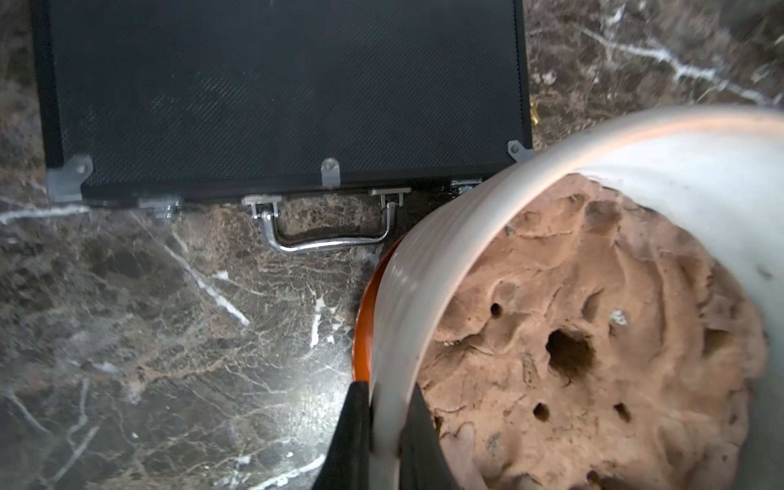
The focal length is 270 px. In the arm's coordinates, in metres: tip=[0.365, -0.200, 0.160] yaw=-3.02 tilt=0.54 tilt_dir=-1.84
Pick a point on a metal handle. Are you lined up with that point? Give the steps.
Metal handle: at (325, 243)
Where the gripper would land: (385, 393)
Offset right in the picture ≈ -0.019 m
Offset up in the picture ≈ 0.050 m
Picture right, in the arm's axes = (cos(yaw), sin(yaw)) = (cos(-3.02), sin(-3.02)) = (-0.993, -0.121)
Picture up, in the arm's axes = (-sin(yaw), cos(yaw)) = (0.121, -0.993)
Move = offset right * picture right + offset up * picture up = -0.019 * (-0.993, -0.121) + 0.050 * (0.121, -0.993) = (0.025, -0.047) m
New position = tip + move = (0.365, -0.200) + (0.025, -0.047) = (0.390, -0.247) m
Length of the move = sqrt(0.025^2 + (-0.047)^2) = 0.053 m
Lined up (within 0.02 m)? 0.053 >= 0.02, so no
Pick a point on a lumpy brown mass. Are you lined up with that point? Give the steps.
Lumpy brown mass: at (597, 351)
Where the gripper would land: (385, 393)
Offset right in the picture ≈ 0.099 m
Offset up in the picture ≈ 0.003 m
Picture right, in the arm's axes = (cos(yaw), sin(yaw)) = (cos(-3.02), sin(-3.02)) = (-0.993, -0.121)
Picture up, in the arm's axes = (-sin(yaw), cos(yaw)) = (0.121, -0.993)
Move = offset right * picture right + offset up * picture up = 0.099 * (-0.993, -0.121) + 0.003 * (0.121, -0.993) = (-0.098, -0.015) m
New position = tip + move = (0.365, -0.200) + (-0.098, -0.015) = (0.267, -0.215) m
Length of the move = sqrt((-0.098)^2 + (-0.015)^2) = 0.099 m
Lined up (within 0.02 m)? 0.099 >= 0.02, so no
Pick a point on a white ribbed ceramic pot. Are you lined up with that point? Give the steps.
White ribbed ceramic pot: at (695, 162)
Where the gripper would land: (385, 393)
Offset right in the picture ≈ 0.100 m
Offset up in the picture ≈ 0.074 m
Picture right, in the arm's axes = (cos(yaw), sin(yaw)) = (cos(-3.02), sin(-3.02)) = (-0.993, -0.121)
Picture up, in the arm's axes = (-sin(yaw), cos(yaw)) = (0.121, -0.993)
Move = offset right * picture right + offset up * picture up = 0.100 * (-0.993, -0.121) + 0.074 * (0.121, -0.993) = (-0.090, -0.086) m
New position = tip + move = (0.365, -0.200) + (-0.090, -0.086) = (0.275, -0.286) m
Length of the move = sqrt((-0.090)^2 + (-0.086)^2) = 0.124 m
Lined up (within 0.02 m)? 0.124 >= 0.02, so no
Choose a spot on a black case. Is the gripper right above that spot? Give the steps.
Black case: at (202, 99)
Where the gripper would land: (385, 393)
Offset right in the picture ≈ -0.089 m
Offset up in the picture ≈ 0.128 m
Picture right, in the arm's axes = (cos(yaw), sin(yaw)) = (cos(-3.02), sin(-3.02)) = (-0.993, -0.121)
Picture up, in the arm's axes = (-sin(yaw), cos(yaw)) = (0.121, -0.993)
Move = offset right * picture right + offset up * picture up = -0.089 * (-0.993, -0.121) + 0.128 * (0.121, -0.993) = (0.104, -0.116) m
New position = tip + move = (0.365, -0.200) + (0.104, -0.116) = (0.469, -0.316) m
Length of the move = sqrt(0.104^2 + (-0.116)^2) = 0.156 m
Lined up (within 0.02 m)? 0.156 >= 0.02, so no
